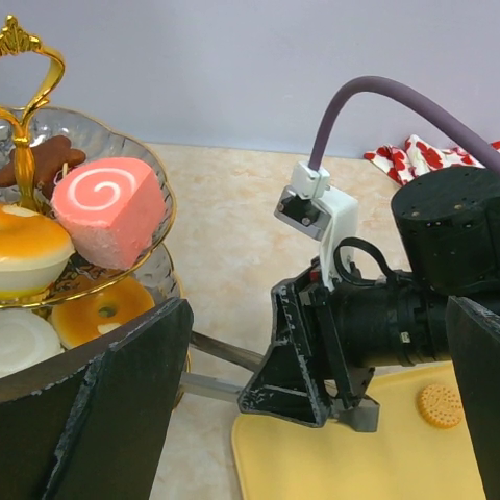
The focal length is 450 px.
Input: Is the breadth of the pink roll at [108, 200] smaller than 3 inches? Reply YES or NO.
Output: YES
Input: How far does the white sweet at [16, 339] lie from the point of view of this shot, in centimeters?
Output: 28.0 centimeters
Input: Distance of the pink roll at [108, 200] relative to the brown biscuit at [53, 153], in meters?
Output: 0.066 meters
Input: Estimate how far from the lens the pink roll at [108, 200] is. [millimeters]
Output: 235 millimeters
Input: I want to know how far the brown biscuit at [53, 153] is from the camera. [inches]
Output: 10.5 inches
